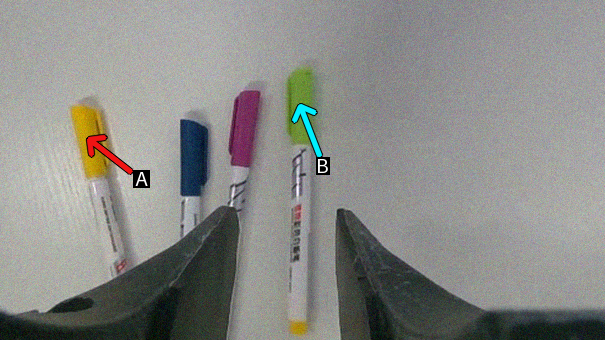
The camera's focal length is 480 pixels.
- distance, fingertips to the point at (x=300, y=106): 4.7 inches
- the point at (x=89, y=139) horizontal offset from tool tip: 4.7 inches to the left
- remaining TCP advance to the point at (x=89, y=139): 3.7 inches
